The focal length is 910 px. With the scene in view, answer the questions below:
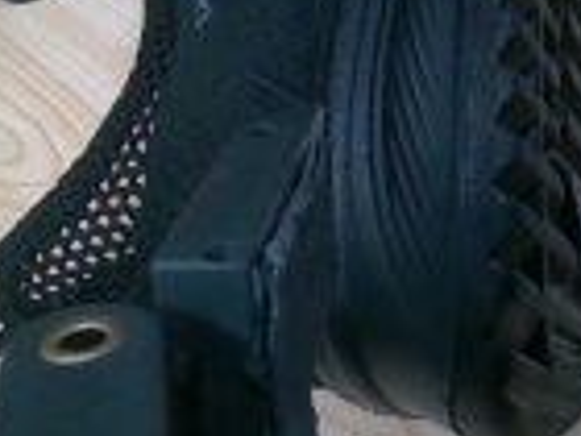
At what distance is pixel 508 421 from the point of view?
0.462ft

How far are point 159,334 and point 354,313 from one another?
0.239 feet

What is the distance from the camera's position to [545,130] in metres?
0.136

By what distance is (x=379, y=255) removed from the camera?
13.6 cm

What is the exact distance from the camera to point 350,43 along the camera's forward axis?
0.143m

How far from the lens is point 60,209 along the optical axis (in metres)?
0.192

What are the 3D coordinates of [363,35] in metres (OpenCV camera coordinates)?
(0.012, -0.029, 0.142)

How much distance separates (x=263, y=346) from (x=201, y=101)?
10.5 cm

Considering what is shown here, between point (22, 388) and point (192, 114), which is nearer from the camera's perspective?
point (22, 388)

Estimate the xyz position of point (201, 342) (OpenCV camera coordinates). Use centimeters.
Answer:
(-0.7, 1.0, 7.6)

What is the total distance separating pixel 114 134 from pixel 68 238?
0.022 m

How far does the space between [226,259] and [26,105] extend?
0.654ft

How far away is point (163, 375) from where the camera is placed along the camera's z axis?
0.069 metres

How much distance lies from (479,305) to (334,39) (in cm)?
4.9

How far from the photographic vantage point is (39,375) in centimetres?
6.8

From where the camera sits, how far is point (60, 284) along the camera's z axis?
19.4cm

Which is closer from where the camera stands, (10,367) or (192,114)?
(10,367)

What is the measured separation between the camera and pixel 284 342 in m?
0.078

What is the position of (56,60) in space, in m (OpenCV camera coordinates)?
(-0.064, -0.045, 0.263)

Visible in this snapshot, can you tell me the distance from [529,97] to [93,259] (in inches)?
3.95
